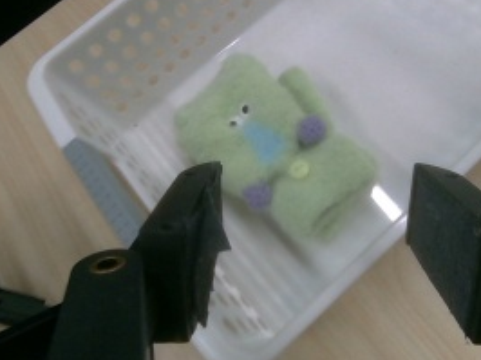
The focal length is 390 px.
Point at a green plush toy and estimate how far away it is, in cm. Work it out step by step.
Position in the image: (255, 123)
Opposite edges: (211, 81), (348, 208)
Span in the image = √((348 - 211)² + (208 - 81)²) = 187 px
Actual span ≈ 11.1 cm
Depth = focal length × actual span / span in the image = 390 × 11.1 / 187 = 23.1 cm
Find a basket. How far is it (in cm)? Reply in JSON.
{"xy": [433, 33], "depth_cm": 27.7}
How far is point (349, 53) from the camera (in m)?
0.285
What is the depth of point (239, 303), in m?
0.210
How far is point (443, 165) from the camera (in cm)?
24.1
